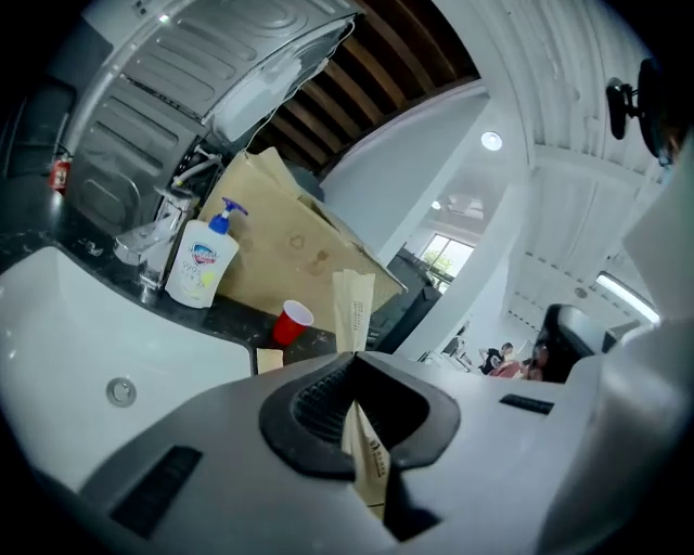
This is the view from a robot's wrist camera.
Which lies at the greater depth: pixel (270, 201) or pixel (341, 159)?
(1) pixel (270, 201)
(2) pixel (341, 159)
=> 2
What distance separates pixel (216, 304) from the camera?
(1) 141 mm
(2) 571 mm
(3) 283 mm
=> 3
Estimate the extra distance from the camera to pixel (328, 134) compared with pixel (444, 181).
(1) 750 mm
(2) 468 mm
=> 1
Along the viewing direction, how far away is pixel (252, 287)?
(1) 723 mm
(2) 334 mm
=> 2
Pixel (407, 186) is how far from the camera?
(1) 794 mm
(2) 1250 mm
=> 1
